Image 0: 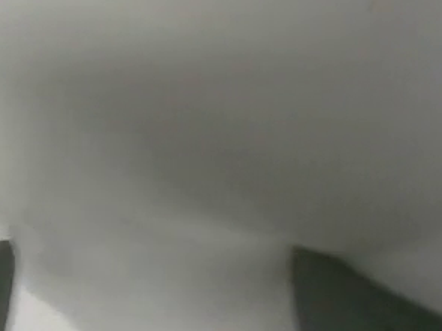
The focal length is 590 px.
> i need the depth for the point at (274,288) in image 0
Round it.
0.14m
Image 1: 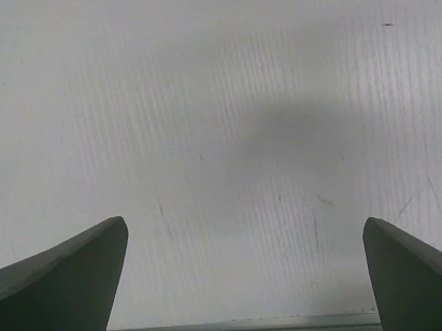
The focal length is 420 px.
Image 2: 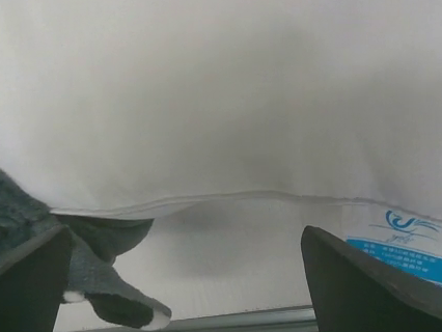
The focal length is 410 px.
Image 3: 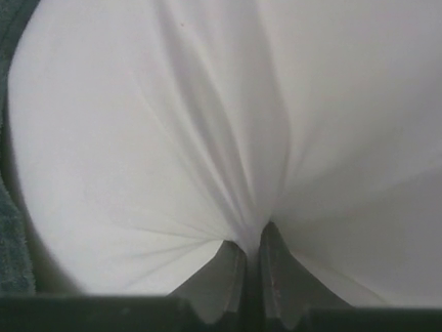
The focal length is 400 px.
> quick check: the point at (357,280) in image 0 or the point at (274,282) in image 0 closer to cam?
the point at (357,280) in image 0
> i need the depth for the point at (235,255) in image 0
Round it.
0.14m
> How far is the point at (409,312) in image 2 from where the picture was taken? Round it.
0.08m
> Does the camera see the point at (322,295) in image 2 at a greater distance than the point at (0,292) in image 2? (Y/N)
Y
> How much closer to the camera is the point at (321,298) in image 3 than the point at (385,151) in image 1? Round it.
0.18m
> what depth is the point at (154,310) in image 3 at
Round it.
0.03m
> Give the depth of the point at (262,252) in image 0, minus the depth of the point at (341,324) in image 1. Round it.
-0.14m
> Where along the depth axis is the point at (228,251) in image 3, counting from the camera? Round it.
0.11m
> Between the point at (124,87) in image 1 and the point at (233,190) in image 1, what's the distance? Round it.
0.10m
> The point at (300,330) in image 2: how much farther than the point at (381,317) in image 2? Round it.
0.24m
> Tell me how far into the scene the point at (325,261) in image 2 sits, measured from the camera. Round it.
0.12m
